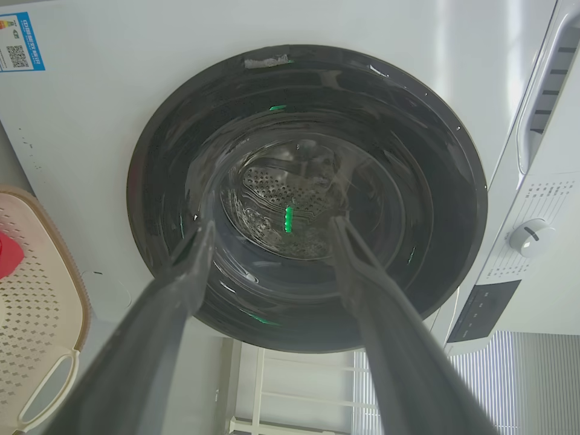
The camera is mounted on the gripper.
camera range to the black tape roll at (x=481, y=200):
no black tape roll visible
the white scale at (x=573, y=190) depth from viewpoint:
not in the image
basket (x, y):
(x=43, y=289)
blue label pixel:
(x=3, y=42)
point (x=34, y=121) depth from viewpoint:
415mm
